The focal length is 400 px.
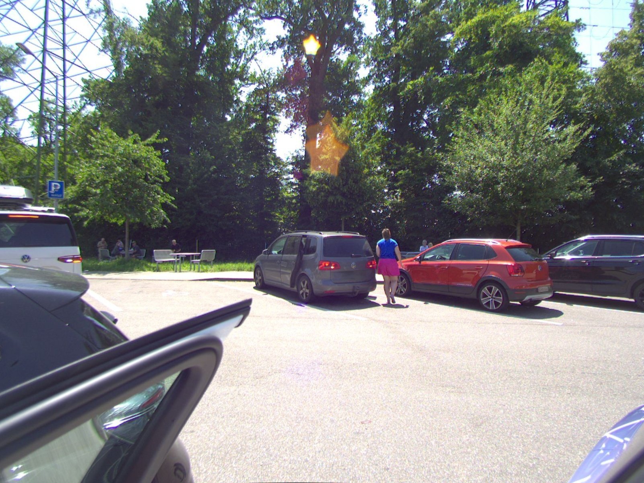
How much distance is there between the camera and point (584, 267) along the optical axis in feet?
31.5

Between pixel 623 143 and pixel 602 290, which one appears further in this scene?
pixel 623 143

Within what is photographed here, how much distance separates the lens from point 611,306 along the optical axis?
906 cm

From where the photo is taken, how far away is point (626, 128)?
20794 millimetres

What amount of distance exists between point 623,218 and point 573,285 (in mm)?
14642

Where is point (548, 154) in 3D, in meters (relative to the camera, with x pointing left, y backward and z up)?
(-9.52, -16.13, 3.35)

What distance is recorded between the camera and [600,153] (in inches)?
823

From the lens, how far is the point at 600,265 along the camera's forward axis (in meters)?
9.29

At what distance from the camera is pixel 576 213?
19969 mm

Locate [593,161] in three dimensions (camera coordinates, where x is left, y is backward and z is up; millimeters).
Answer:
(-14138, -20225, 3820)

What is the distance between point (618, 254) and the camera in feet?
30.1

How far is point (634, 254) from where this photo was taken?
8.95 meters

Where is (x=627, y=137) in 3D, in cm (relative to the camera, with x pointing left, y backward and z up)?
(-1641, -2101, 518)

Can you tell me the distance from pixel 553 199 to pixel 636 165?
17.8ft

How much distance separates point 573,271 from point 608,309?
135 centimetres

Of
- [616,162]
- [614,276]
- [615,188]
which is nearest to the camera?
[614,276]

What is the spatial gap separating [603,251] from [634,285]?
94 cm

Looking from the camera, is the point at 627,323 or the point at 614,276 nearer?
the point at 627,323

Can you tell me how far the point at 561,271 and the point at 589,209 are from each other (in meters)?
13.3

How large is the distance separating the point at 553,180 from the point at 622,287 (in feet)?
25.9

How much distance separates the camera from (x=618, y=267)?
9113 mm

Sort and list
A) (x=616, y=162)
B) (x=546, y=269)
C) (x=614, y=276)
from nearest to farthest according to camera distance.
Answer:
(x=546, y=269) → (x=614, y=276) → (x=616, y=162)

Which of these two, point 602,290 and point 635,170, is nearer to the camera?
point 602,290
